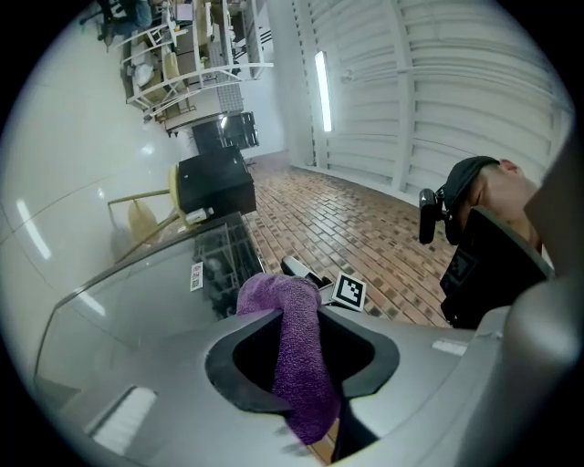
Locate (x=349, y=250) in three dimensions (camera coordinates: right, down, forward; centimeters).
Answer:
(30.5, 9.3, 76.1)

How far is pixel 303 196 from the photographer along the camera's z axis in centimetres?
144.0

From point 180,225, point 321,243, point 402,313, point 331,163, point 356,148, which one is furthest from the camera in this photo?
point 331,163

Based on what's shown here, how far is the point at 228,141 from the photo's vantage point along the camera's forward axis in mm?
3279

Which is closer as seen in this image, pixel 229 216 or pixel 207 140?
pixel 229 216

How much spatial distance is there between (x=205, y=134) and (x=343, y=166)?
3881 millimetres

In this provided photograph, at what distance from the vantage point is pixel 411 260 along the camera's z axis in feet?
2.055

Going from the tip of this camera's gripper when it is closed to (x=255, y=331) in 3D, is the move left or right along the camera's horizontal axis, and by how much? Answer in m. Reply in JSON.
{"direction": "left", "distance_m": 0.030}

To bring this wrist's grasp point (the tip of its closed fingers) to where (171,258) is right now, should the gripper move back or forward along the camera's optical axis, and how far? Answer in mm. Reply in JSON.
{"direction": "forward", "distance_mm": 121}

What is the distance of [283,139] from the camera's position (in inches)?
142.23

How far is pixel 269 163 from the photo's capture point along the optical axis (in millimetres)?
3381

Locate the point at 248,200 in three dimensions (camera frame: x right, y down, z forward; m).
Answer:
(-0.354, -0.256, 0.984)

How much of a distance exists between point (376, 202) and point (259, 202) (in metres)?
1.209

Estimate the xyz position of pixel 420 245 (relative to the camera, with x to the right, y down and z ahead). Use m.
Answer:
(0.781, 0.073, 0.692)

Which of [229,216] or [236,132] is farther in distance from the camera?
[236,132]

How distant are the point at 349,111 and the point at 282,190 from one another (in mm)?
1643

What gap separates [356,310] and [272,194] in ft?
5.143

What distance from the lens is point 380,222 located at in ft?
3.056

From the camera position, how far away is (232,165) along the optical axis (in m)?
0.830

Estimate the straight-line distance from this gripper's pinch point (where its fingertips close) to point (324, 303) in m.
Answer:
0.132

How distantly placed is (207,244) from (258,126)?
430.8 centimetres

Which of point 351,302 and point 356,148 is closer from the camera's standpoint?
point 351,302

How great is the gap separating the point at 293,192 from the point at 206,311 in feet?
5.052

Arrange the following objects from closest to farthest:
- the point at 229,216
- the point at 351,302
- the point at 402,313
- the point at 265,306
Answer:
the point at 265,306, the point at 351,302, the point at 229,216, the point at 402,313

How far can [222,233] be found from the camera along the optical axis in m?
0.286

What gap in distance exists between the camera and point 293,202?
4.491 feet

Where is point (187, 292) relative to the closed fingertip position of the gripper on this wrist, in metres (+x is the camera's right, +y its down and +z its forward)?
(-0.171, 0.034, 0.056)
